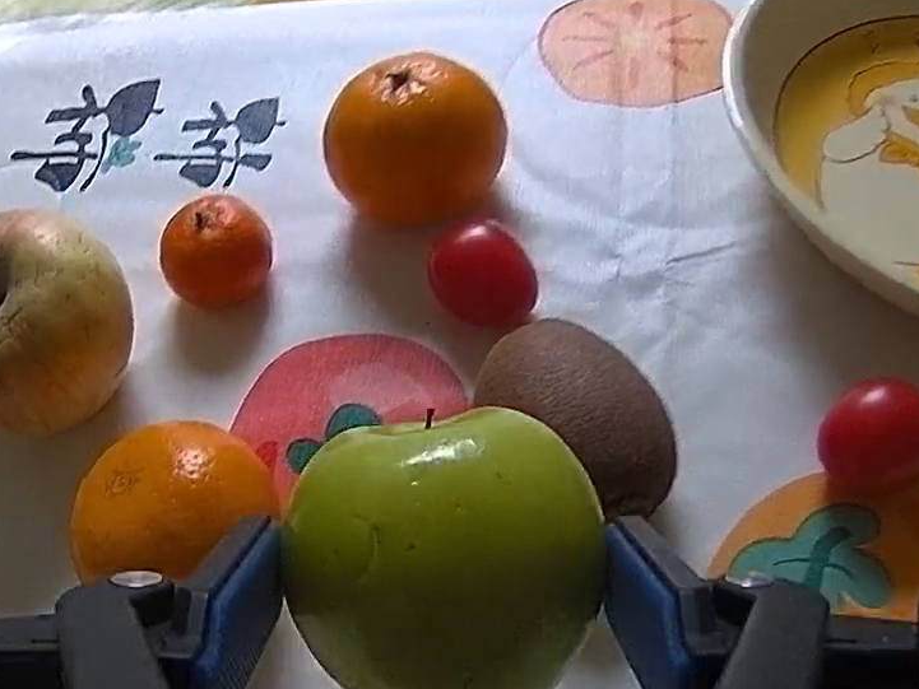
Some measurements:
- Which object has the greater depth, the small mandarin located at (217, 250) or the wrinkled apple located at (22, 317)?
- the small mandarin
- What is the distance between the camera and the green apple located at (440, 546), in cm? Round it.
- approx. 12 cm
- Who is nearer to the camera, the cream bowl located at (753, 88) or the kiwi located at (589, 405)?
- the kiwi
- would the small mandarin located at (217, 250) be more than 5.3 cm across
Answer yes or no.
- no
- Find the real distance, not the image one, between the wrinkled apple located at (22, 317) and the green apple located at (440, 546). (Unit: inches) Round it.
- approx. 7 in
